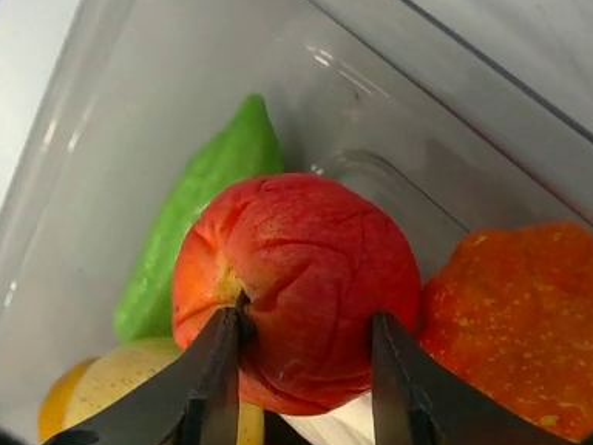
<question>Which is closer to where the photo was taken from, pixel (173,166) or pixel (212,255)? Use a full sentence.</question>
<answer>Between pixel (173,166) and pixel (212,255), the one closer to the camera is pixel (212,255).</answer>
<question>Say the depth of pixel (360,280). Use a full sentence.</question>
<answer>Seen from the camera, pixel (360,280) lies at a depth of 14.2cm.</answer>
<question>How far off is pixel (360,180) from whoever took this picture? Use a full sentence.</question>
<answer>From where the picture was taken, pixel (360,180) is about 24.8cm away.</answer>
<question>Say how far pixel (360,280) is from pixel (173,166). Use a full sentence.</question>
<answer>The vector from pixel (360,280) to pixel (173,166) has a length of 14.4cm.</answer>
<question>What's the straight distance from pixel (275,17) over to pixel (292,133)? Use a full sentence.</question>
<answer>Measured point to point, pixel (275,17) and pixel (292,133) are 4.8cm apart.</answer>
